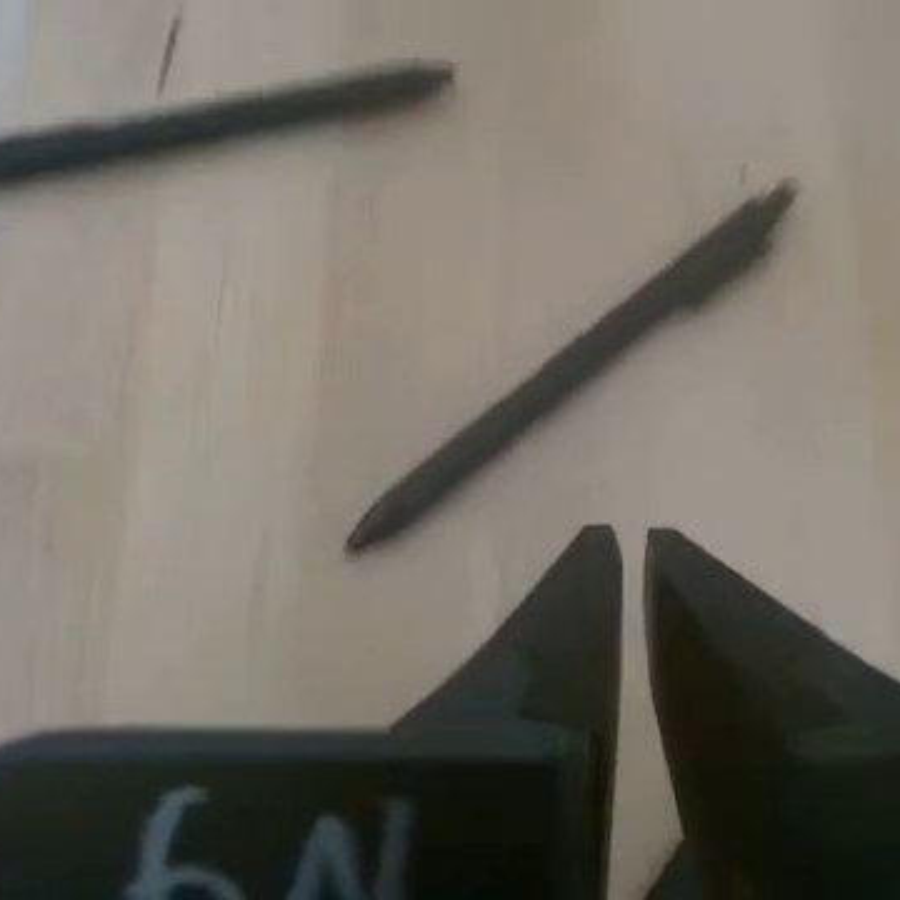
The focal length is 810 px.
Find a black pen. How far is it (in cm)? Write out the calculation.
Location: (733, 246)
Edges: (350, 550), (793, 197)
Apparent size = sqrt((793 - 350)^2 + (550 - 197)^2) = 566 px
Physical size ≈ 15.3 cm
Depth = focal length * physical size / apparent size = 810 * 15.3 / 566 = 21.9 cm
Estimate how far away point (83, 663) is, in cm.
19.5
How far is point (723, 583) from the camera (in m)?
0.09
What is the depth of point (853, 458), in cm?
20.6
